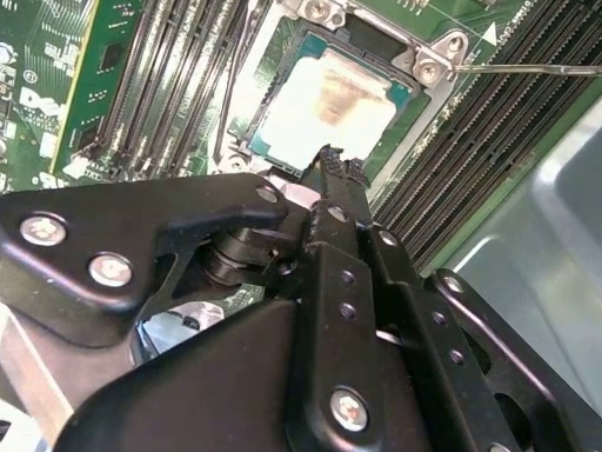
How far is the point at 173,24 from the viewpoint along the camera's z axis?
0.538ft

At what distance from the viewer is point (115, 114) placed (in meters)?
0.18

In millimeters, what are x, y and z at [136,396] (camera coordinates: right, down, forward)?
(-20, 21, 58)

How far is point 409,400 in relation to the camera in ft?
0.26

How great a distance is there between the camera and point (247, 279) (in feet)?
0.36

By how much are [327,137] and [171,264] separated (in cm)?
10.5

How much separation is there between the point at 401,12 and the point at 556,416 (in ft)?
0.44

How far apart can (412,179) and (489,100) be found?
0.04m

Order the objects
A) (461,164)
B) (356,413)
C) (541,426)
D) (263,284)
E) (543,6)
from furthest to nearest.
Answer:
(461,164) → (543,6) → (263,284) → (541,426) → (356,413)

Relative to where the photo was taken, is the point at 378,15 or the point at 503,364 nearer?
the point at 503,364

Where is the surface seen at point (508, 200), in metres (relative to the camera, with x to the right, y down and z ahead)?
(0.092, -0.011, 0.207)

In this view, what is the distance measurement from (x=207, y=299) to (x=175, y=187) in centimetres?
2.7

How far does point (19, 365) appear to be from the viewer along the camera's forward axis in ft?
0.22

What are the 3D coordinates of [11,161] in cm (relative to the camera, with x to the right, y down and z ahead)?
(-12.7, -2.8, 20.2)

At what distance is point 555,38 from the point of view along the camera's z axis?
16.4cm

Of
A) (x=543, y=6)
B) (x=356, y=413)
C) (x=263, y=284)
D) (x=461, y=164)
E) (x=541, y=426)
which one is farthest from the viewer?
(x=461, y=164)

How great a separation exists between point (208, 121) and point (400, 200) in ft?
0.29

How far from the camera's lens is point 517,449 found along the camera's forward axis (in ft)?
0.23

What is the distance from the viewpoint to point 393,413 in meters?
0.07

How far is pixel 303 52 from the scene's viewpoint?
0.17 metres

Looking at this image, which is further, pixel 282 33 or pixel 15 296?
pixel 282 33

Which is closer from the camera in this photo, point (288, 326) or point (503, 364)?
point (288, 326)
